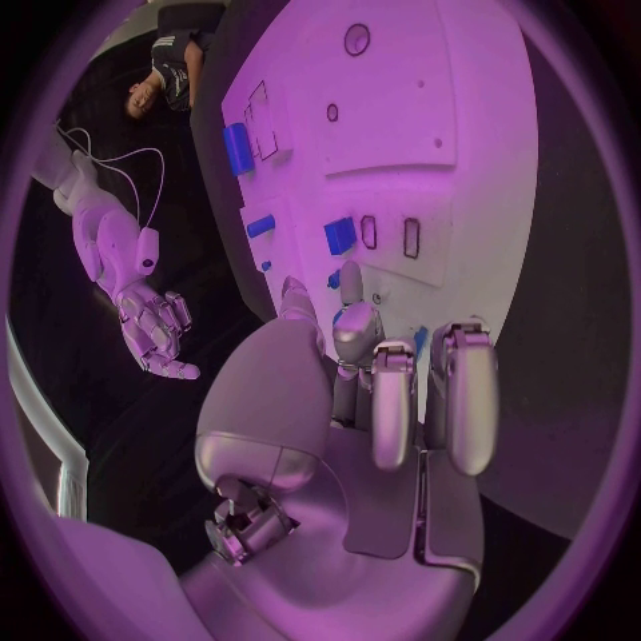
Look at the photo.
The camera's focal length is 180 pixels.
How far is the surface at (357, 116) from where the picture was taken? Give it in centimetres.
Somewhere near 10 centimetres.

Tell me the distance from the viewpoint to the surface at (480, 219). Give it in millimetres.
Close to 84 millimetres.

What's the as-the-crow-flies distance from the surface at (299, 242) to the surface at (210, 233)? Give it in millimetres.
That's roughly 716 millimetres.

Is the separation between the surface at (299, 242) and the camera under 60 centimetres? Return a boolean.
True

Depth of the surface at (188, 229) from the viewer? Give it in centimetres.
I'd say 62 centimetres.

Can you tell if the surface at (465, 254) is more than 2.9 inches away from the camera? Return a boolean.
True

